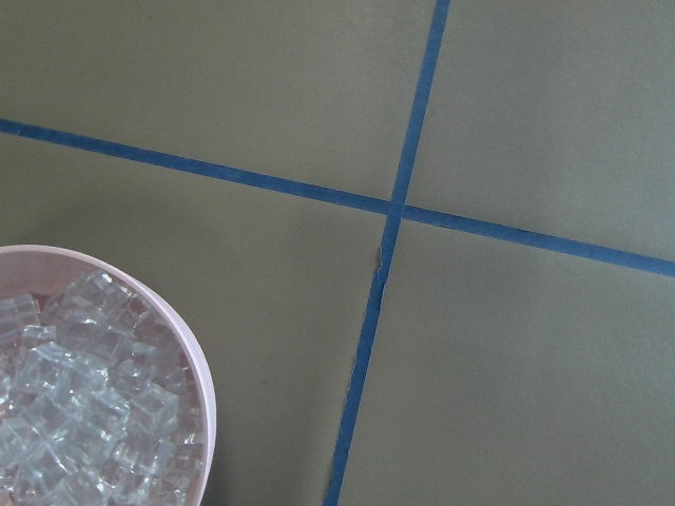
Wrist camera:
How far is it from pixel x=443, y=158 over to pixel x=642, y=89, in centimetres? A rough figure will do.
15
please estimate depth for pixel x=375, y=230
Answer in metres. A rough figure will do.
0.35
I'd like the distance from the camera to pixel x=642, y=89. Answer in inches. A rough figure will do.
14
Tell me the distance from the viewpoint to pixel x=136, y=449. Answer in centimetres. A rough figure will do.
29
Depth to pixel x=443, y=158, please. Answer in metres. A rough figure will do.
0.35
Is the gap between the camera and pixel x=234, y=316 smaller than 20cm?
No
